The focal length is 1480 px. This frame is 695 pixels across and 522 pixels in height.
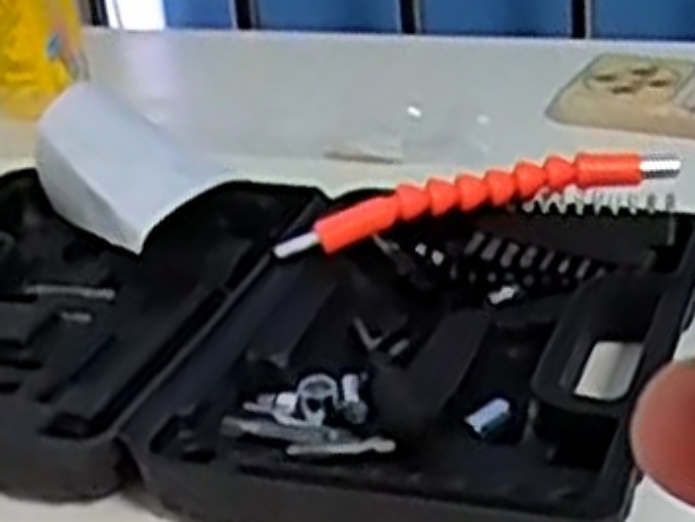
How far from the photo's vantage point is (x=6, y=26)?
0.85 metres

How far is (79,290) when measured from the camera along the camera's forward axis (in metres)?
0.64

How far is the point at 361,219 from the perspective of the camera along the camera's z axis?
621 millimetres

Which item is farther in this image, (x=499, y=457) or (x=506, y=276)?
(x=506, y=276)

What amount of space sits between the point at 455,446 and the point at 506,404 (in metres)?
0.03

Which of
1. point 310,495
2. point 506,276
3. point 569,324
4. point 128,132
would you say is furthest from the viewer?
point 128,132

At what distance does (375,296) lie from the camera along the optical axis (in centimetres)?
61.2

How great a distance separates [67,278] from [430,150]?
0.21 metres

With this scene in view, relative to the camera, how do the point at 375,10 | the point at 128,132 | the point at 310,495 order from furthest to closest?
the point at 375,10 > the point at 128,132 > the point at 310,495

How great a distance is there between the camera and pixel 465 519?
18.06 inches

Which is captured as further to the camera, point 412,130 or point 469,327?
point 412,130

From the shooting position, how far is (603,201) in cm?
62.1

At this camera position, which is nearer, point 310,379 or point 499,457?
point 499,457

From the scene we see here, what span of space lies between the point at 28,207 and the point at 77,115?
2.00 inches

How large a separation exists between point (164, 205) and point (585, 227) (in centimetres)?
18.5

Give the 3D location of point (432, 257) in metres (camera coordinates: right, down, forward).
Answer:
(0.037, -0.002, 0.639)

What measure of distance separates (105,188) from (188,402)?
0.571ft

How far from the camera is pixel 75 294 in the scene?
25.03 inches

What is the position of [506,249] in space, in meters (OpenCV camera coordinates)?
(0.065, -0.005, 0.603)

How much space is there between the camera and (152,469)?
49.6 centimetres

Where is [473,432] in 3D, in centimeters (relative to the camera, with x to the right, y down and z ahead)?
(4.4, 5.9, 51.2)

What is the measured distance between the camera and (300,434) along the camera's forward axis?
52.5 cm

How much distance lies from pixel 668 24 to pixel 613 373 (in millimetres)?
490
